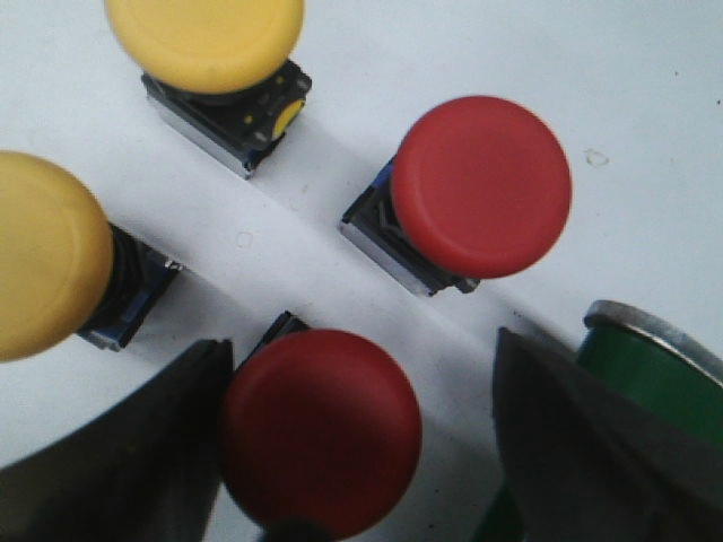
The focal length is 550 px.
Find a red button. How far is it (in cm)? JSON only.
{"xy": [319, 427], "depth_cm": 10.2}
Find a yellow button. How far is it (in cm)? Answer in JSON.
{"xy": [40, 265], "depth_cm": 9.8}
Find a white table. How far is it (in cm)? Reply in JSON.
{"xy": [633, 68], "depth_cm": 20.9}
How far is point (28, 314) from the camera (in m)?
0.10
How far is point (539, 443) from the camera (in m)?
0.10
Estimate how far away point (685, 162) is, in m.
0.21
